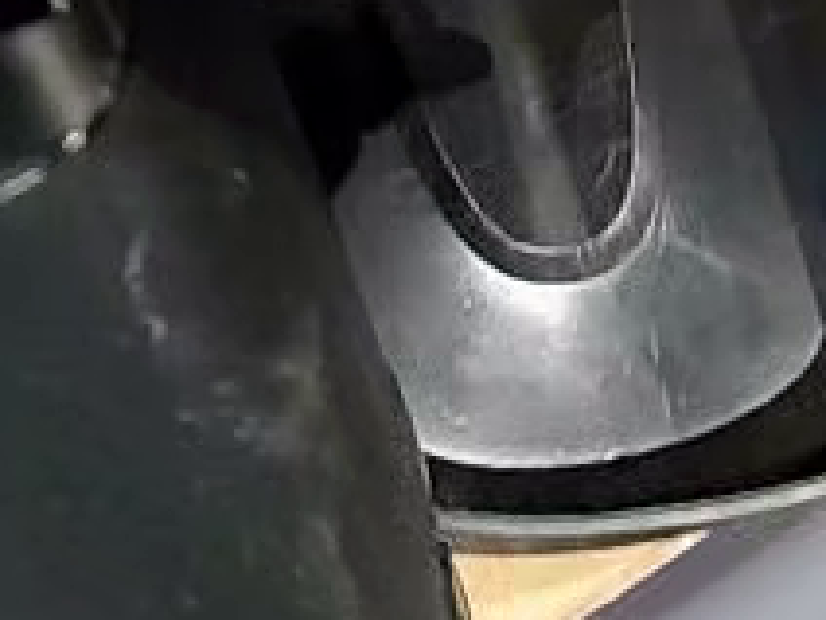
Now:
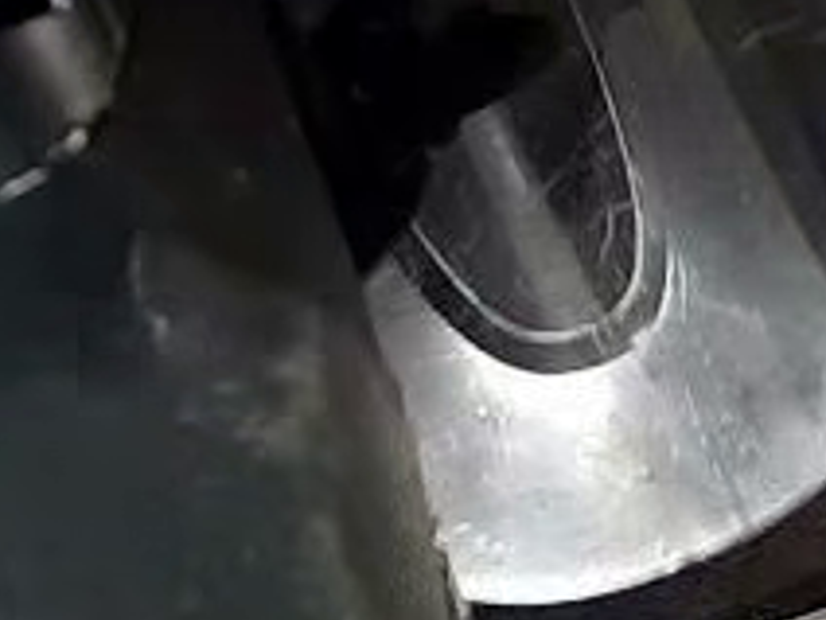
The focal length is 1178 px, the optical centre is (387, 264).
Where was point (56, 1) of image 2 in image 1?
on the gripper
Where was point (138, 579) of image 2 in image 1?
on the gripper
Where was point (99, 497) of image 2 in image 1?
on the gripper
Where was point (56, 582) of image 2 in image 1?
on the gripper
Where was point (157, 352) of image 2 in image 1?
on the gripper
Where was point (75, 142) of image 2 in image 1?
on the gripper
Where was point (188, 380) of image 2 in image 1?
on the gripper
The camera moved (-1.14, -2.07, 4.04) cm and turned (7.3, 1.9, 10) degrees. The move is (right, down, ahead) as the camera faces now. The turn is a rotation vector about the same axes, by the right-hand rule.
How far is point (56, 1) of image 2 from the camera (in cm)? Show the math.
In image 1: it moves with the camera, so can't triangulate
Depth ≈ 5.1 cm
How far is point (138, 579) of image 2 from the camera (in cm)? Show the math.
In image 1: it moves with the camera, so can't triangulate
Depth ≈ 7.0 cm
